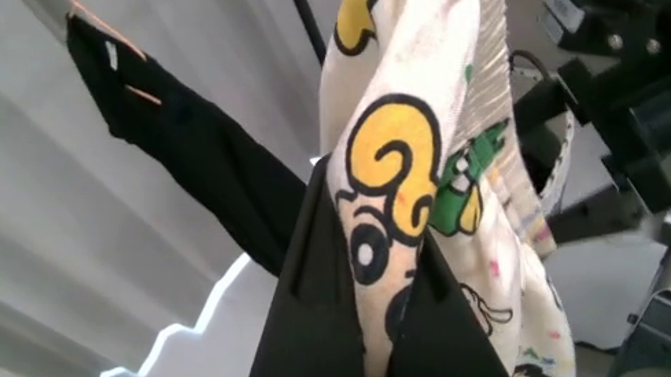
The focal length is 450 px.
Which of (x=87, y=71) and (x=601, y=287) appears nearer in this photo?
(x=87, y=71)

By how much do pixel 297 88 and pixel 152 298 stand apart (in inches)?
29.08

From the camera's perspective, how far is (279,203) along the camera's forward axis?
709 millimetres

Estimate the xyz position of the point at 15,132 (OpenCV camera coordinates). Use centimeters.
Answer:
(-62.9, -11.0, 83.3)

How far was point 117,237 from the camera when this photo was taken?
107.0 centimetres

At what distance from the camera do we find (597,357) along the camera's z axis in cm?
80.7

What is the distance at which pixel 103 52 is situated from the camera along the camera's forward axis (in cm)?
51.4

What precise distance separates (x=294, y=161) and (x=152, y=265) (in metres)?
0.57

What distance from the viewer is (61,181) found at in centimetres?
93.1

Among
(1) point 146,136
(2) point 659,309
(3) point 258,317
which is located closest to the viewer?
(2) point 659,309

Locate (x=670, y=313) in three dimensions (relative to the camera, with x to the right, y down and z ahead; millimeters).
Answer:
(310, 116, 427)

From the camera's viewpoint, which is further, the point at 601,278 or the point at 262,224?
the point at 601,278

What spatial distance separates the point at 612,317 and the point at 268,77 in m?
1.05

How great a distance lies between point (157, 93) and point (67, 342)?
34.93 inches

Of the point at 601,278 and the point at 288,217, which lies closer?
the point at 288,217

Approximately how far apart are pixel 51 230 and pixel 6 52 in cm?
39.4

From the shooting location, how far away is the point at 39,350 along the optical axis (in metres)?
1.07

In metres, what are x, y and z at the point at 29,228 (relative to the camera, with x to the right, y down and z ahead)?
(-0.664, 0.087, 0.926)

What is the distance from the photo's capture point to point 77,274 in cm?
105.0

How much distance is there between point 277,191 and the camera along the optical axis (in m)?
0.68

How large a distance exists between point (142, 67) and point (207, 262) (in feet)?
2.85

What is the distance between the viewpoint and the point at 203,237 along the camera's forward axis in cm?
124.4

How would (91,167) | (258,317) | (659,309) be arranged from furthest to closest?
(258,317), (91,167), (659,309)
